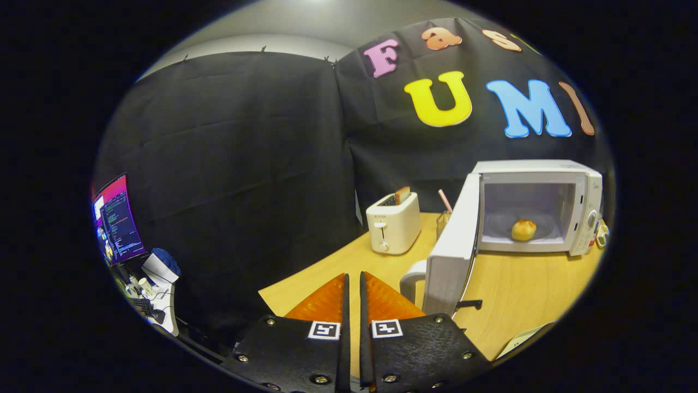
Seen from the camera, the spot at pixel 325,204 lies at a depth of 935 millimetres.
Between the spot at pixel 218,194 and the spot at pixel 377,224, the object deeper in the scene is the spot at pixel 218,194.
As far as I can tell, the white toaster near 393,222 is 472 millimetres from the camera.
Of the spot at pixel 330,111 and the spot at pixel 468,107, the one in front from the camera's view is the spot at pixel 468,107.
